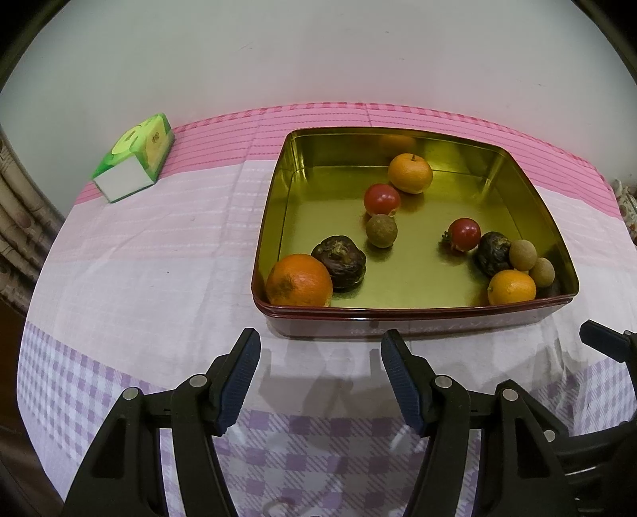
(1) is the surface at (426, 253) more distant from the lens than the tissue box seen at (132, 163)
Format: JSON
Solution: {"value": false}
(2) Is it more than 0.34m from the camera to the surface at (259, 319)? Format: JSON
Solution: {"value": false}
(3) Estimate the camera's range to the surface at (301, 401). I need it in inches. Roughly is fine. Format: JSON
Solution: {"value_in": 5}
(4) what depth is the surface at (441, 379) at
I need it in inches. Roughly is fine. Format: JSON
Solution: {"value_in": 3}
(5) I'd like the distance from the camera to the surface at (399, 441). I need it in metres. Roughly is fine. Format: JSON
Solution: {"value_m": 0.12}
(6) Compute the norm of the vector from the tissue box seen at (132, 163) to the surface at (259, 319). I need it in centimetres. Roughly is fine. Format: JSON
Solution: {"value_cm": 28}
